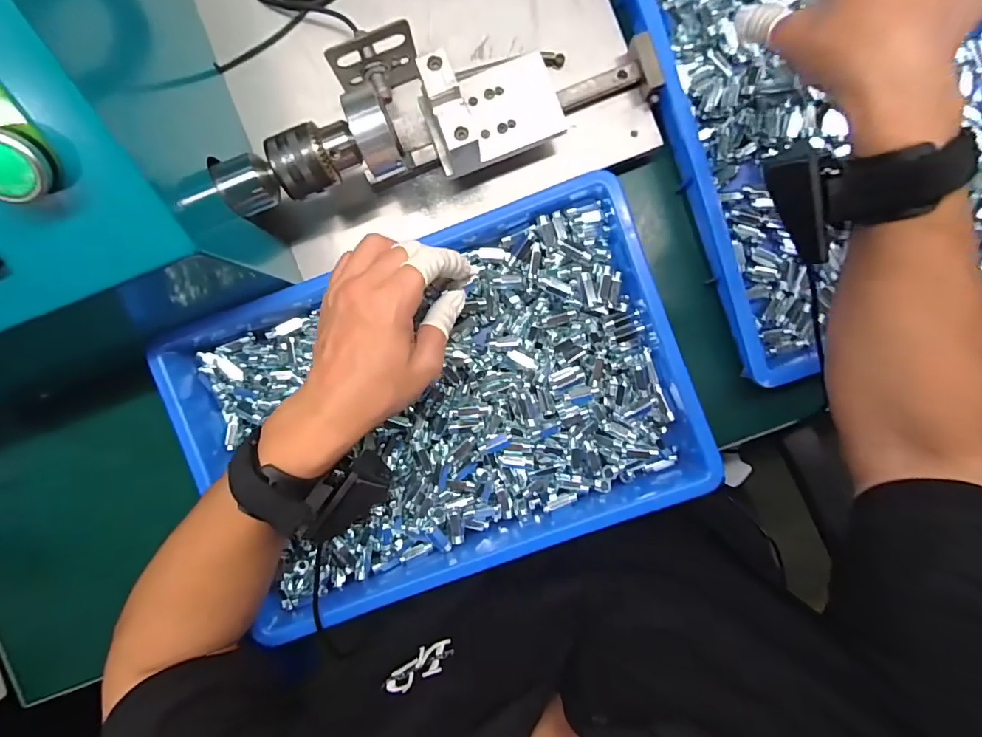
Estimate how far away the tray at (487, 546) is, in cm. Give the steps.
Opposite edges: (198, 489), (664, 312)
Physical size ≈ 38.5 cm
Apparent size = √((664 − 198)² + (489 − 312)²) = 498 px
Focal length ≈ 480 px
Depth = focal length × physical size / apparent size = 480 × 38.5 / 498 = 37.1 cm
